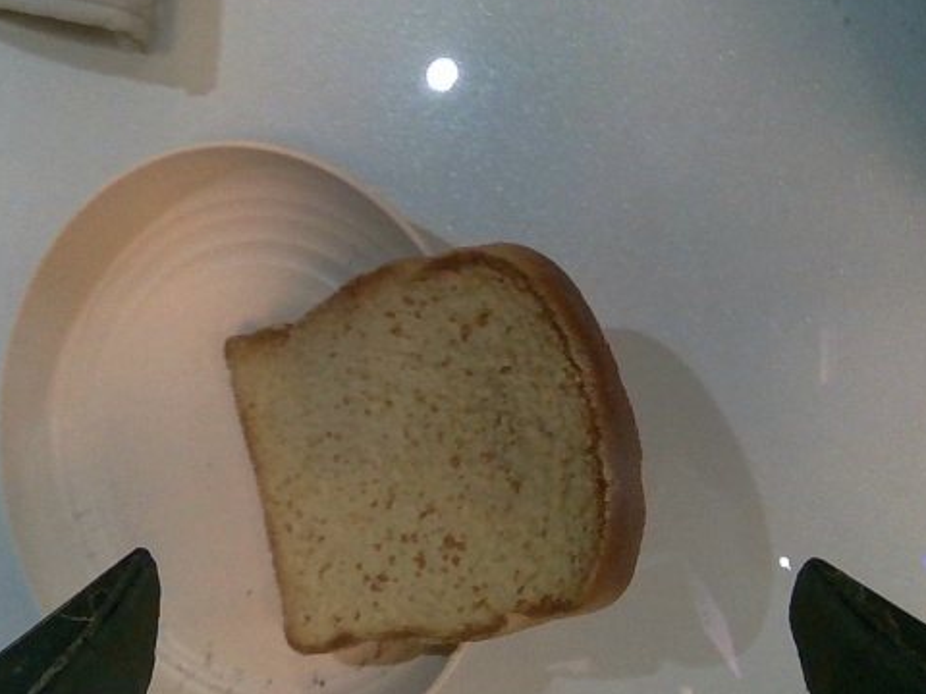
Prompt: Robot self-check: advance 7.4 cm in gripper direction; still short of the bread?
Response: Yep

